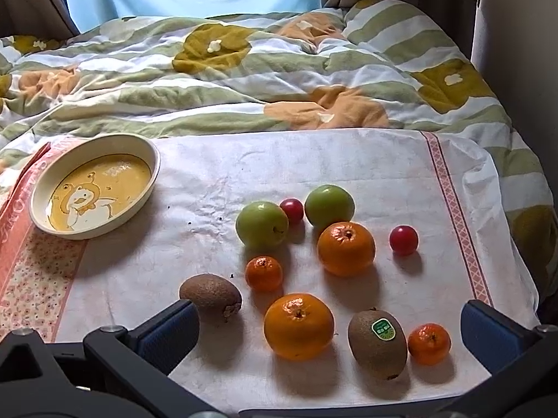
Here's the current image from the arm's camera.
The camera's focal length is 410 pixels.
the stickered kiwi @ (377, 342) aperture needed	4.9 centimetres
depth at the small tangerine	41.4 centimetres
the small tangerine width (real)	4.1 centimetres
width of the plain kiwi @ (211, 296)	3.6 centimetres
est. length of the plain kiwi @ (211, 296)	6.1 centimetres
closer one (the plain kiwi @ (211, 296), the cloth)	the plain kiwi
